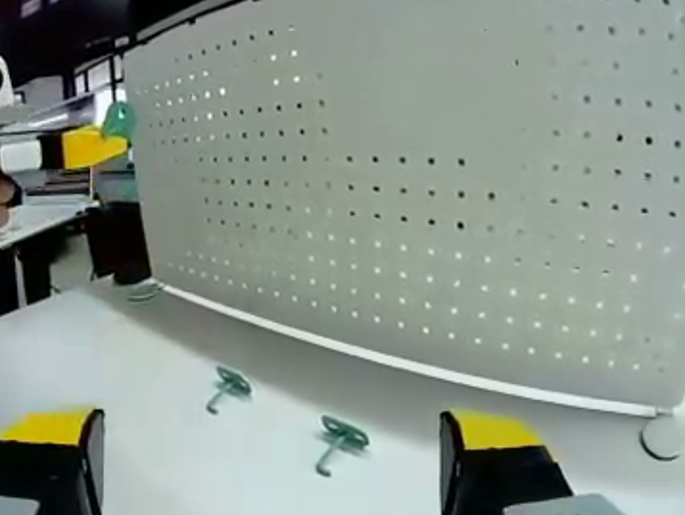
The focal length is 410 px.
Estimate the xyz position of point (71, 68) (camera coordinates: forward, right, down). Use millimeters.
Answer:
(618, -531, -381)

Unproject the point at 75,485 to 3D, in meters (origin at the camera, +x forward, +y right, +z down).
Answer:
(0.065, -0.055, 0.053)

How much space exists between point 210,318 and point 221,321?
24 mm

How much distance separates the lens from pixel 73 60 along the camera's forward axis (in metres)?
0.596

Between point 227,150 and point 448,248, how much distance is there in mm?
263

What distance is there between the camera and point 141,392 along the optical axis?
0.355 metres

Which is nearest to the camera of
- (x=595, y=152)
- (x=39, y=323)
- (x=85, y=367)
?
(x=595, y=152)

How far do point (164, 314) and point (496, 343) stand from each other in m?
0.422

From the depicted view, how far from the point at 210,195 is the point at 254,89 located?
0.148 meters

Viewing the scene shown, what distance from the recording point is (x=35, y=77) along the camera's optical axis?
0.622 m

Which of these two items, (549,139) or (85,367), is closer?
(549,139)

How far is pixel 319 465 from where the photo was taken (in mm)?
280

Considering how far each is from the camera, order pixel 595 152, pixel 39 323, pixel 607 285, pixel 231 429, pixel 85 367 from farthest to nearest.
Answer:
pixel 39 323 > pixel 85 367 > pixel 231 429 > pixel 607 285 > pixel 595 152

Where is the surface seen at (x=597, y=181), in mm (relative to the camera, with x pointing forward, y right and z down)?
(259, 195, -51)

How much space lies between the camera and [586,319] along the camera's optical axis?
294mm

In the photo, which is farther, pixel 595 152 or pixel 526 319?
pixel 526 319

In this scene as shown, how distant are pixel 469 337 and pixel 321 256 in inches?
6.59

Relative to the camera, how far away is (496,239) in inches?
12.47

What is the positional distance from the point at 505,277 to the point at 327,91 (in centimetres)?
22.6

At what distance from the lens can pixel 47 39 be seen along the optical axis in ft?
1.887

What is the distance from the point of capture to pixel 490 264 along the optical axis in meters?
0.326

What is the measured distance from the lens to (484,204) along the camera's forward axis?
1.025 ft

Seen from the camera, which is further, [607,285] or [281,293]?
[281,293]
